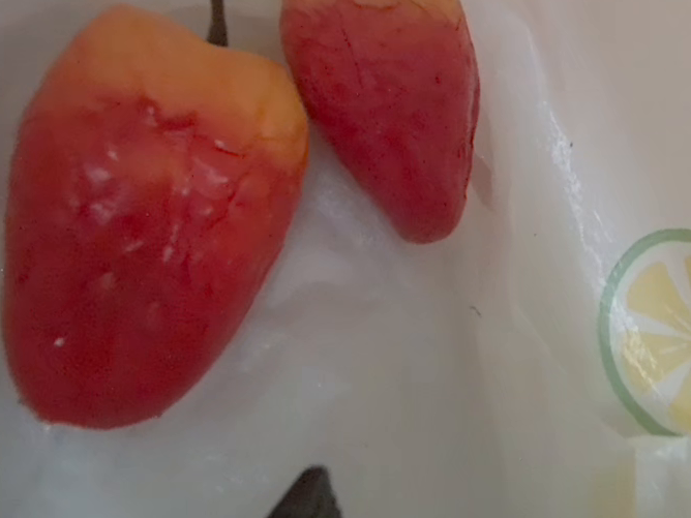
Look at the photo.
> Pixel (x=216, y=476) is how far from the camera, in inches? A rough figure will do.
Around 7 in.
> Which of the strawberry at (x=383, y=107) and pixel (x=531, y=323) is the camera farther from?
Pixel (x=531, y=323), by depth.
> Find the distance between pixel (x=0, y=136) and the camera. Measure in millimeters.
Depth: 171 mm.
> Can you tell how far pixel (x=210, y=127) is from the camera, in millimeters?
Approximately 142 mm.
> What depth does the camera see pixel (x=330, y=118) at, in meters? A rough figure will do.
I'd say 0.17 m.
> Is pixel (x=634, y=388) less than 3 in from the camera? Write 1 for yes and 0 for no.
0
